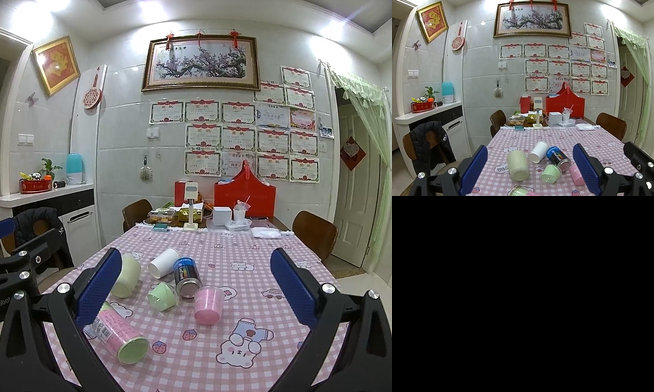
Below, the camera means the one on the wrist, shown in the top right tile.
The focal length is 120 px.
width (the white paper cup at pixel (539, 152)) (millimetres)	62
camera-to-dark can at pixel (558, 155) distance (millimetres)	436
range to the counter at pixel (597, 139) (millimetres)	686
